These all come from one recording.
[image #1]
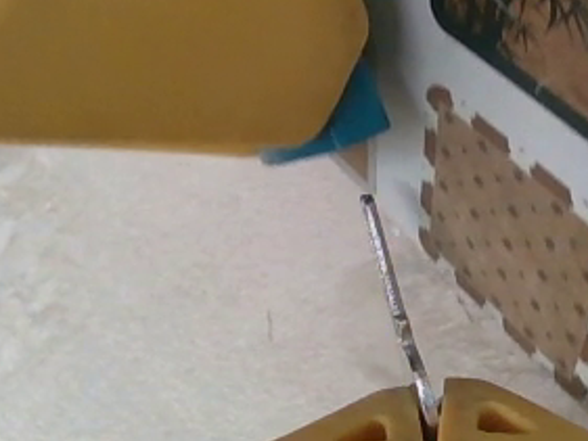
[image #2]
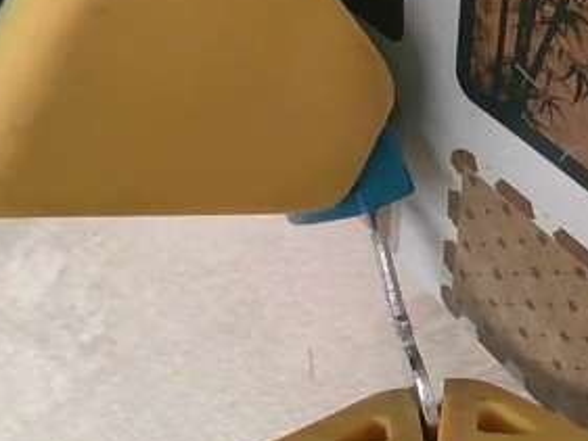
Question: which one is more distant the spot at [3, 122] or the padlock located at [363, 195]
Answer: padlock located at [363, 195]

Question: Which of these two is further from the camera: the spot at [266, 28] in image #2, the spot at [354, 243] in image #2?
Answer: spot at [354, 243] in image #2

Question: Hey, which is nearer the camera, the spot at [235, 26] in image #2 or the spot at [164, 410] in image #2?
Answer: spot at [235, 26] in image #2

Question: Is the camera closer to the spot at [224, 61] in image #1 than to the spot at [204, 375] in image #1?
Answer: yes

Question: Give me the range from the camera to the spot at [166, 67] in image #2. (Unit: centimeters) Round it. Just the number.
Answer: 7

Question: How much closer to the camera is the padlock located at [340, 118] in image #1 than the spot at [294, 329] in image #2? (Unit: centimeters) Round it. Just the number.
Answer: 13

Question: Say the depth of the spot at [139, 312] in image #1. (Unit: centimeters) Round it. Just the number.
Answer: 21

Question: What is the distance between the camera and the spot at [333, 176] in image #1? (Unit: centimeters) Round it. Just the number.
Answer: 21

